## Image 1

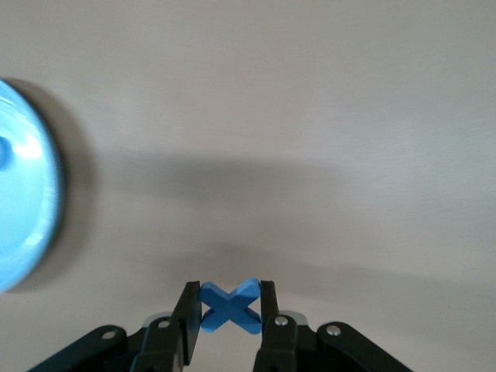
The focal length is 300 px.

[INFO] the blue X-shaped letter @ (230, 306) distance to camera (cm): 14.5
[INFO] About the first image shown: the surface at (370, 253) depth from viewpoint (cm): 21.0
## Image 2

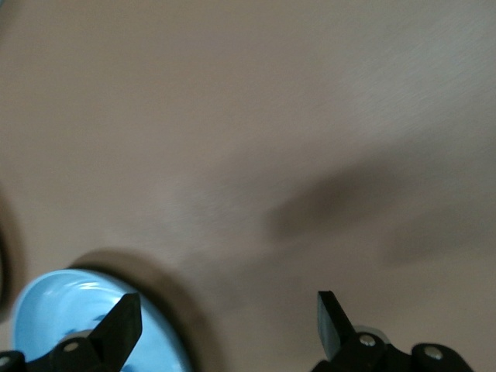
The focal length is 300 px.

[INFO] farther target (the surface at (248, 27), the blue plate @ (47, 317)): blue plate @ (47, 317)
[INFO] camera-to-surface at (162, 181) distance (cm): 21.7
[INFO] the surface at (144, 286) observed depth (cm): 24.1
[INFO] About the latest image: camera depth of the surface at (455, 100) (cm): 14.7
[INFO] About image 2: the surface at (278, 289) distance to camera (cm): 20.0
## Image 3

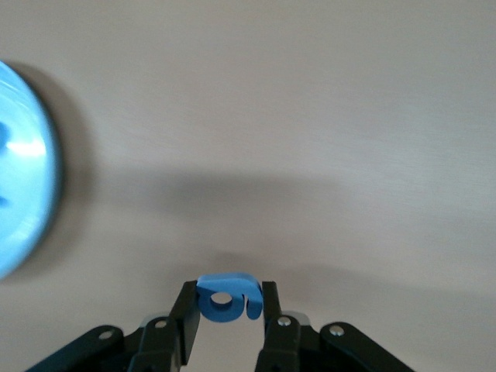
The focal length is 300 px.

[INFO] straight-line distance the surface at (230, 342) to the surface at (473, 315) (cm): 16.7
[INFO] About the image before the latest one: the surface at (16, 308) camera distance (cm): 26.6
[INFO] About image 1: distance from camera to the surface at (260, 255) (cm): 22.5
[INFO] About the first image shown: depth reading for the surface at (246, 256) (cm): 22.7
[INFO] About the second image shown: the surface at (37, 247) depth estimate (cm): 28.1
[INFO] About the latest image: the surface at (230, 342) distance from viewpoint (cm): 22.0
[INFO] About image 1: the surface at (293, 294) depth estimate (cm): 22.3
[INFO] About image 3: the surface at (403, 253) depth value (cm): 20.0
